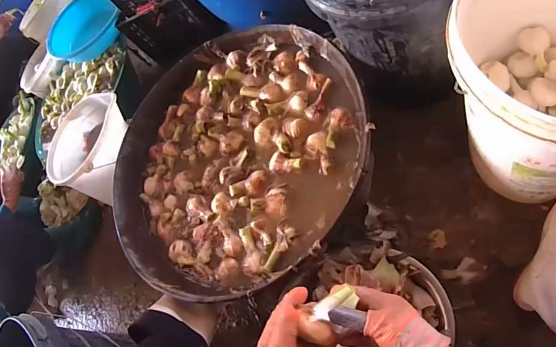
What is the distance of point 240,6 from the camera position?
81.3 centimetres

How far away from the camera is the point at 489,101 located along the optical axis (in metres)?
0.365

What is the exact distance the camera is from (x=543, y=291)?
16.83 inches

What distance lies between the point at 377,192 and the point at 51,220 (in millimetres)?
1122

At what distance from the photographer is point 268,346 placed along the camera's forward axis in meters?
0.394

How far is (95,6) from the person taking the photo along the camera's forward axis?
1.241 meters

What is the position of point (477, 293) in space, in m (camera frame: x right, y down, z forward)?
(0.363, 0.238, 0.601)

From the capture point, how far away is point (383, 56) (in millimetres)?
599

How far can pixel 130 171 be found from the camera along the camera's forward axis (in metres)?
0.887

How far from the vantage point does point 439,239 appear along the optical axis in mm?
664

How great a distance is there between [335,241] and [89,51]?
111.9cm

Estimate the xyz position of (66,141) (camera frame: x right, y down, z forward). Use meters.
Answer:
(-0.649, -0.078, 0.995)

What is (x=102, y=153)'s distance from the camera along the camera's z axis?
2.782 feet

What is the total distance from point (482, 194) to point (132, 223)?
2.498ft

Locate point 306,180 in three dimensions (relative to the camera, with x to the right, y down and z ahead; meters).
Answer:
(0.052, 0.013, 0.685)
